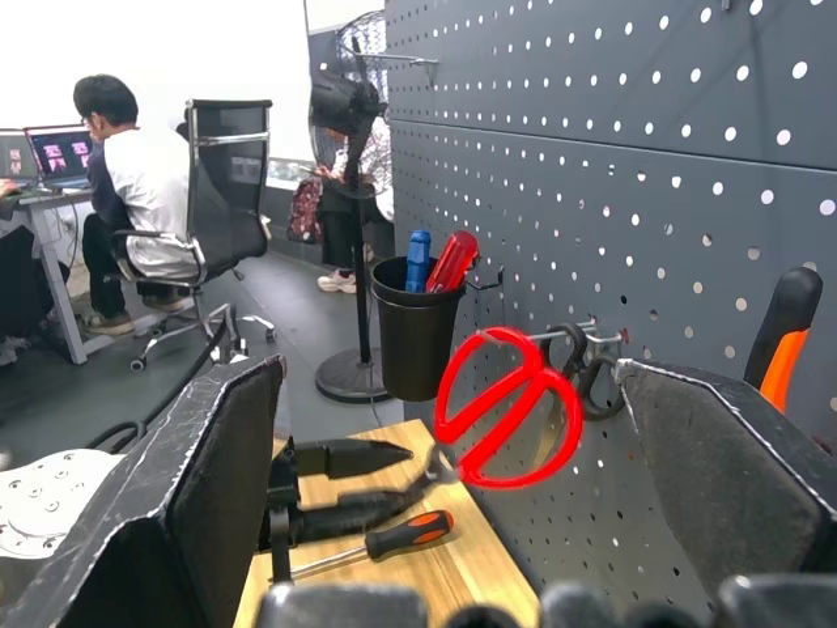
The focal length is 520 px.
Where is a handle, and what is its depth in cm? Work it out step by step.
Pixel: (428, 526)
Opposite edges: (366, 548), (452, 519)
Span in pixels = √((452 − 366)² + (548 − 519)²) = 91 px
Physical span ≈ 8.6 cm
Depth = focal length × physical span / span in pixels = 520 × 8.6 / 91 = 49.1 cm
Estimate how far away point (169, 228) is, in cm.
187.7
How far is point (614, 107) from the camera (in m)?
0.280
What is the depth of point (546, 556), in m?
0.430
